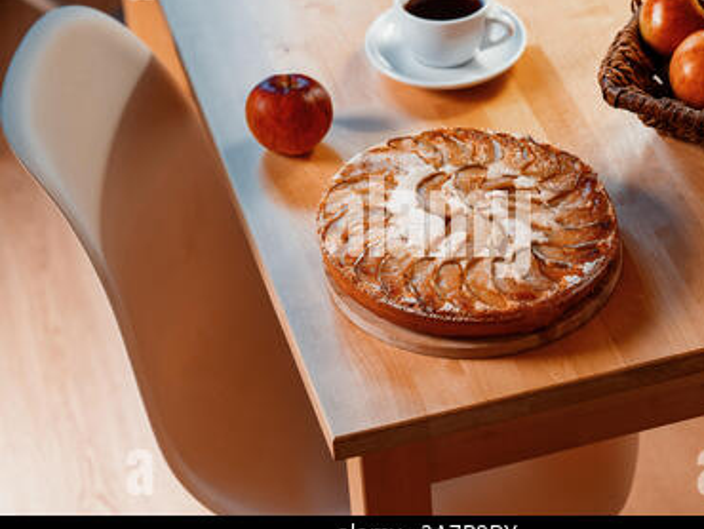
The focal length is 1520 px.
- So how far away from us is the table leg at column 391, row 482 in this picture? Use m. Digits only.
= 1.2
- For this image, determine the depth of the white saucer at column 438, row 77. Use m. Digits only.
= 1.4
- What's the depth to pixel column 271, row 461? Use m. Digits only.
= 1.4
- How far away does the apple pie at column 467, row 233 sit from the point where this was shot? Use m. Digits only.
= 1.2
